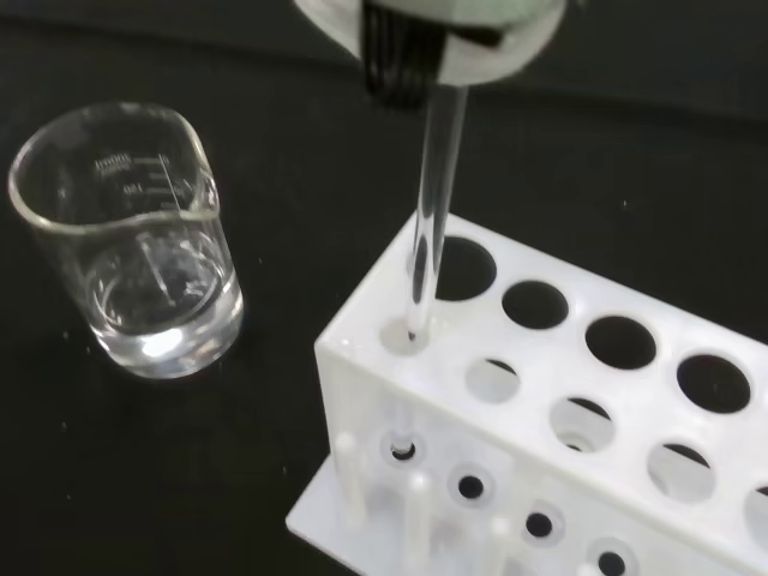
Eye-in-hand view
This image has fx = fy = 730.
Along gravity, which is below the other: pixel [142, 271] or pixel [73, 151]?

It's pixel [142, 271].

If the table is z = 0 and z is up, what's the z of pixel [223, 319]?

It's 1.9 cm up.

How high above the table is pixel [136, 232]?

It's 9.2 cm up.

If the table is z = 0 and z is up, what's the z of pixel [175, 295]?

Its height is 3.9 cm.

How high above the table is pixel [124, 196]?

It's 5.5 cm up.

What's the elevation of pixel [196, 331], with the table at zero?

Its height is 2.6 cm.

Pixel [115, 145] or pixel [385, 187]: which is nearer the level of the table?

Pixel [385, 187] is lower.

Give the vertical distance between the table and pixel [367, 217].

It's 0.0 cm up.

